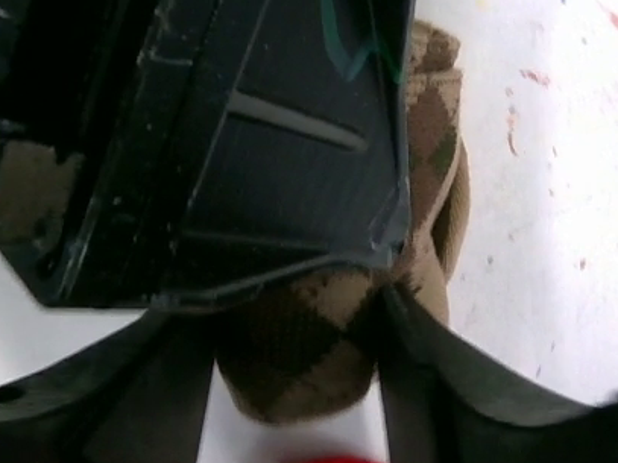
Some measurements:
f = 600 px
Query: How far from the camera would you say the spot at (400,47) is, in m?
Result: 0.092 m
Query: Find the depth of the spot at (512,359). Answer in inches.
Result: 7.7 in
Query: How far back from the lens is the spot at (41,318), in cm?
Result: 16.8 cm
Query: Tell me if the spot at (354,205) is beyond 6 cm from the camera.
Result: yes
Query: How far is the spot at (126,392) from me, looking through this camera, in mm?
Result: 83 mm
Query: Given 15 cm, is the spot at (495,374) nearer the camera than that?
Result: yes
